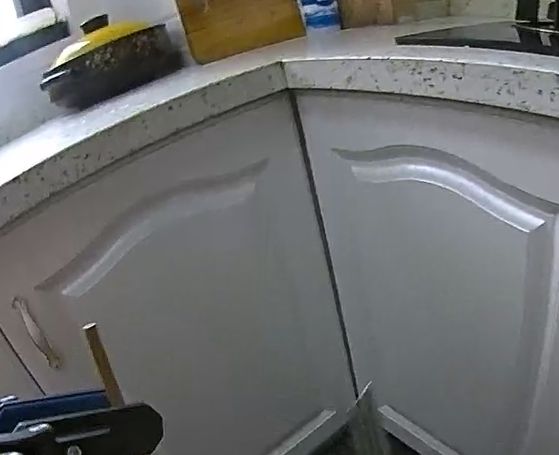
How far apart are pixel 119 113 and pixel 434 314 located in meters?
0.49

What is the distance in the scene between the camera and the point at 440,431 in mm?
738

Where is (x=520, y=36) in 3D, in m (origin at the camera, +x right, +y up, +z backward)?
(0.259, 0.235, -0.483)

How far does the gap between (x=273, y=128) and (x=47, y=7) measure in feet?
2.38

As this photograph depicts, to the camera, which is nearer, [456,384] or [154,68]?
[456,384]

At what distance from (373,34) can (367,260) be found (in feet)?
1.20

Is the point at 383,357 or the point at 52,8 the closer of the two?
the point at 383,357

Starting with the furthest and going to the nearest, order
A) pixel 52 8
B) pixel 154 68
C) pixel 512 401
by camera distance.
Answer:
pixel 52 8
pixel 154 68
pixel 512 401

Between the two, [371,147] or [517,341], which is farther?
[371,147]

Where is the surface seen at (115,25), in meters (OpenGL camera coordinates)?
(-0.305, 0.395, -0.835)

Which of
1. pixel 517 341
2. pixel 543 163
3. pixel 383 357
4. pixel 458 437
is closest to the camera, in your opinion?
pixel 543 163

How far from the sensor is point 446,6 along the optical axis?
981 millimetres

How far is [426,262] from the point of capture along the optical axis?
599mm

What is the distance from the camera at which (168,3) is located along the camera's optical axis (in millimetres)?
839

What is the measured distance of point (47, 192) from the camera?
486 millimetres

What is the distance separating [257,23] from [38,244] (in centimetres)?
59.4

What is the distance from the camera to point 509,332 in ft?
1.71

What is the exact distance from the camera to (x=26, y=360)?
524 millimetres

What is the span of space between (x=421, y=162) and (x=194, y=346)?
15.57 inches

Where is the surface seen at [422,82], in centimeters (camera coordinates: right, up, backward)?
(13.4, 14.8, -45.6)

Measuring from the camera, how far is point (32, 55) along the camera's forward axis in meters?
0.92

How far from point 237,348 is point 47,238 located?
34.3cm

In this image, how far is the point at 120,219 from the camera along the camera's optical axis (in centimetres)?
56.8
